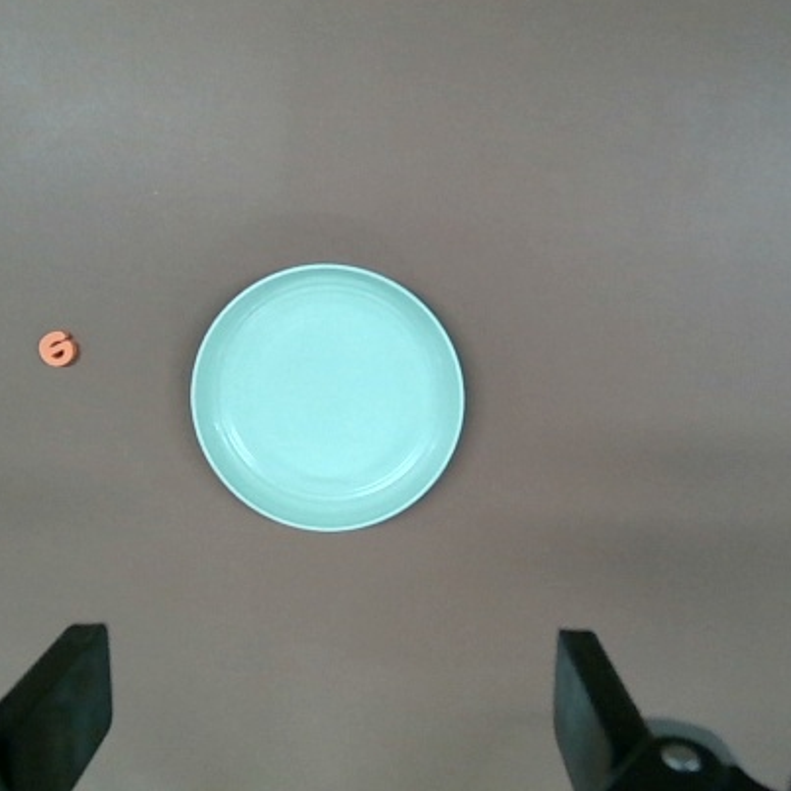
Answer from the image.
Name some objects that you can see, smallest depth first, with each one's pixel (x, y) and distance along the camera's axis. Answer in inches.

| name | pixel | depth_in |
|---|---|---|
| orange letter | [57, 348] | 22.4 |
| turquoise plate | [324, 397] | 22.6 |

